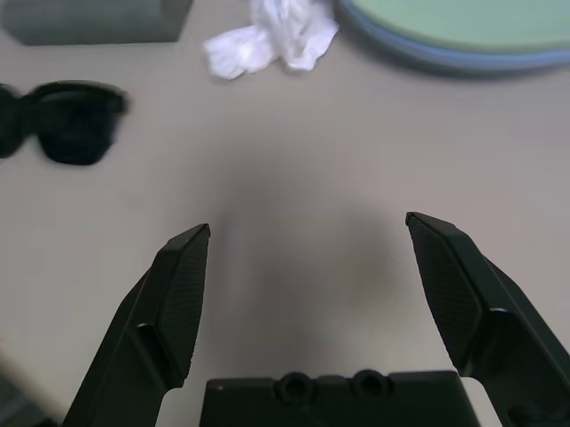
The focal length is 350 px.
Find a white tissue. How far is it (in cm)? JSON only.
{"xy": [294, 31], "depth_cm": 21.4}
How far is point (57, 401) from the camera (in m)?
0.174
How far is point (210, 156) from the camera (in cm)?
20.5
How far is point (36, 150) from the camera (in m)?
0.238
